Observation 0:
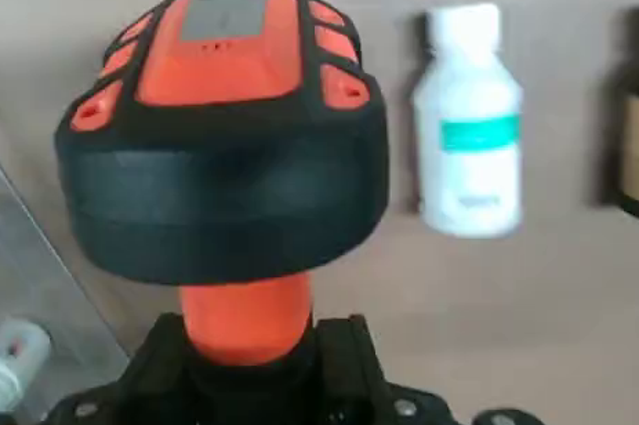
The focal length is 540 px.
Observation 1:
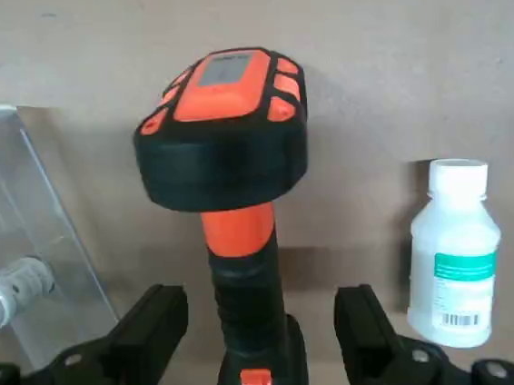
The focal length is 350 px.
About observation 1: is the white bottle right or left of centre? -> right
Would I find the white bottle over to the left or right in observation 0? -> right
